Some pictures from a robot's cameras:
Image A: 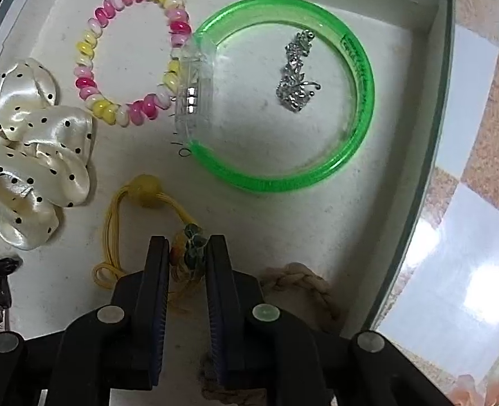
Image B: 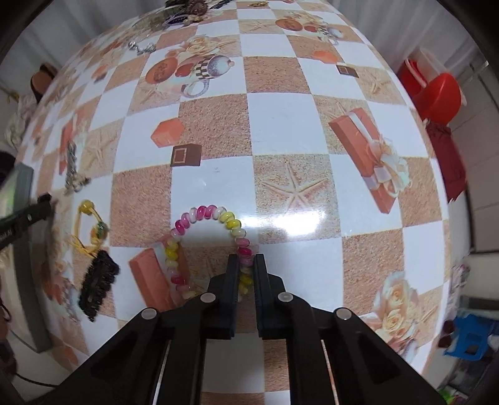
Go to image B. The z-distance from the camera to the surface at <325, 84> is 6.0 inches.
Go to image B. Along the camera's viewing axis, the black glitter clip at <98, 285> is 4.9 inches out.
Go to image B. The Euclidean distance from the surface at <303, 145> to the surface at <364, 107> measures 3.6 inches.
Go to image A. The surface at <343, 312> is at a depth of 4.8 inches.
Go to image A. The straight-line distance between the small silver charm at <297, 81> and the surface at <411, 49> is 2.1 inches.
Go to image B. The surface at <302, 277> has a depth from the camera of 5.0 inches.
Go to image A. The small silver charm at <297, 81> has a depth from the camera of 5.1 inches.
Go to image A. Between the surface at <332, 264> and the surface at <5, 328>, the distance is 6.9 inches.
